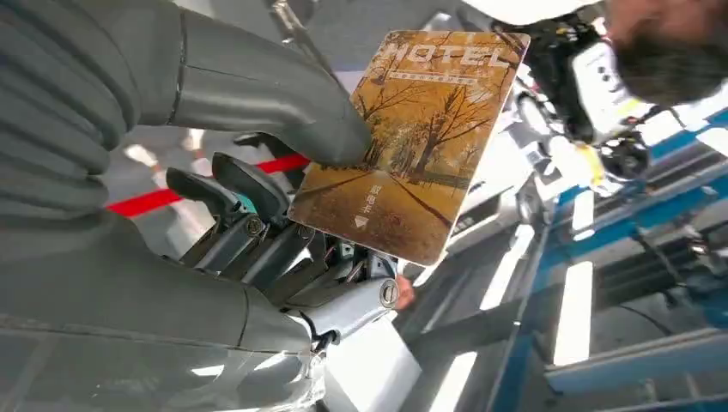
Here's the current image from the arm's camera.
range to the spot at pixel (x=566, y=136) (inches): 67.1
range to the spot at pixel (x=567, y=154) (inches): 67.7
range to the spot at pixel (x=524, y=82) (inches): 67.8
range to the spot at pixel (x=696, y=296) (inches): 66.6
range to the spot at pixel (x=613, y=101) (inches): 62.0
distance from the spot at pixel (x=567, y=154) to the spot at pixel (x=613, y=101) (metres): 0.279
